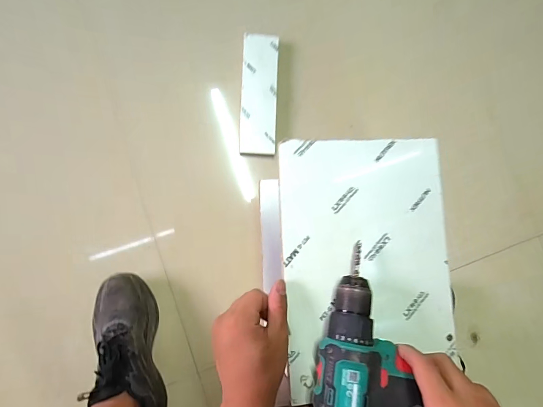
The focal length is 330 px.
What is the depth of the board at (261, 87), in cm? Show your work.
Edge pixels: (260, 34), (256, 155)
Actual size ≈ 25.0 cm
Size in the image = √((260 - 256)² + (155 - 34)²) = 121 px
Distance from the camera = focal length × actual size / size in the image = 330 × 25.0 / 121 = 68.2 cm
